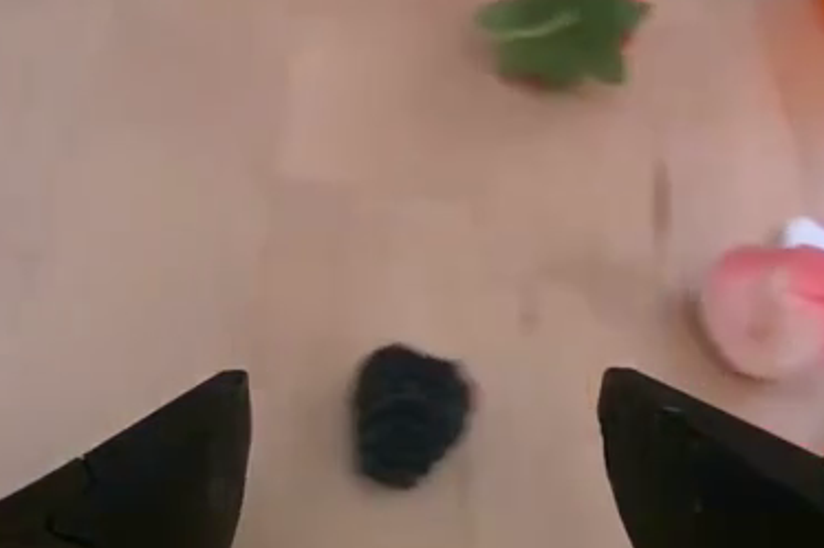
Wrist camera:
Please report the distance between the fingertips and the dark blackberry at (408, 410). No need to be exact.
0.02 m from the fingertips.
